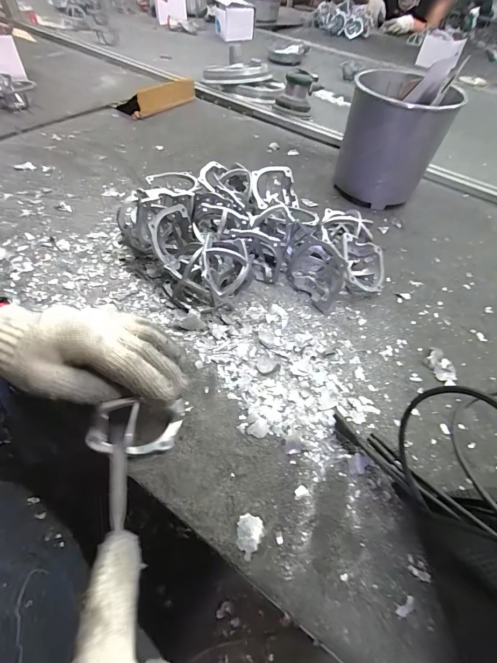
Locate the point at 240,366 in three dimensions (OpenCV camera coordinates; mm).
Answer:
(-9, 41, 380)

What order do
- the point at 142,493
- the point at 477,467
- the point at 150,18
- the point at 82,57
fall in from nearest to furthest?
the point at 477,467, the point at 142,493, the point at 82,57, the point at 150,18

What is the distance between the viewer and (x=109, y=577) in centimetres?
21.2

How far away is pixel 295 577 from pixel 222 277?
0.325 m

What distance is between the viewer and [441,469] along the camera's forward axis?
1.065 feet

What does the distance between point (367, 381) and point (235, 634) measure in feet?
2.755

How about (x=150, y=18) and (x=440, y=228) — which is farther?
(x=150, y=18)

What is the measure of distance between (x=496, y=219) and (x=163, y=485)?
2.520ft

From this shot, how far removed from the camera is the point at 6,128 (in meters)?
0.715

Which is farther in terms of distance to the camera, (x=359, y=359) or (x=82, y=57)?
(x=82, y=57)

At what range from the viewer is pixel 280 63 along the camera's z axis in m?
1.266

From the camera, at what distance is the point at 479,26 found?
1.777 m

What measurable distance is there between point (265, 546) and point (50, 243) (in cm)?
49.6

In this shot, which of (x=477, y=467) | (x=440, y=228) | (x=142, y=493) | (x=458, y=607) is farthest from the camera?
(x=440, y=228)

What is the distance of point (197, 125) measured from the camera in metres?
0.838

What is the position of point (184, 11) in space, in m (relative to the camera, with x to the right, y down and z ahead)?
(-0.310, -1.553, 1.552)

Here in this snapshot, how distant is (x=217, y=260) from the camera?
404 mm

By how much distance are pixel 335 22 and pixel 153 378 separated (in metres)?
2.300

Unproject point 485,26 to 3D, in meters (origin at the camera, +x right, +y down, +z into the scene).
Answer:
(1.320, -1.698, 1.780)

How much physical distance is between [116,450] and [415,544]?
0.280m

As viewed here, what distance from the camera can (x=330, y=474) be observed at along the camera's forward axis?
12.28 inches

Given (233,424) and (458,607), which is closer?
(458,607)

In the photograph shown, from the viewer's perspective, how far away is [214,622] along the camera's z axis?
0.821 meters
